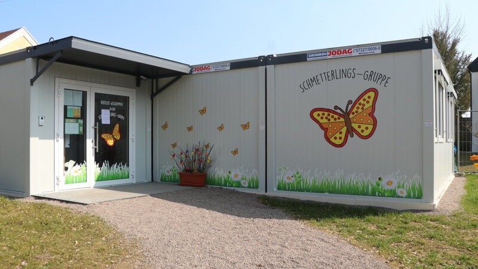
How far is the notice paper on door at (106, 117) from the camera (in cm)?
939.8
